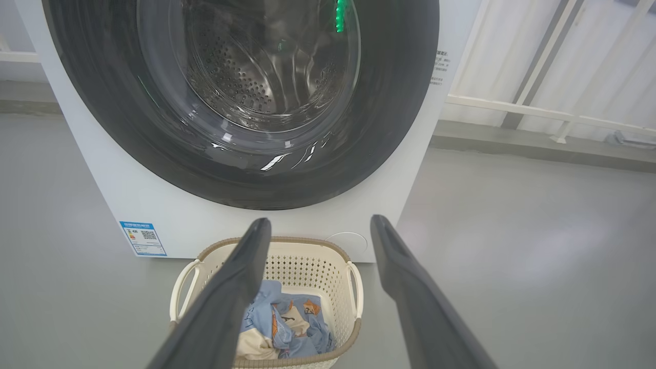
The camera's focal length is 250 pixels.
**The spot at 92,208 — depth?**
66.3 cm.

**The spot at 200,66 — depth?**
37.5 cm.

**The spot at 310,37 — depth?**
35.4 cm.

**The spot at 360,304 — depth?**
39.1 cm.

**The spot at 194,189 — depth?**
41.2 cm.

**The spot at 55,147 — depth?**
85.1 cm.

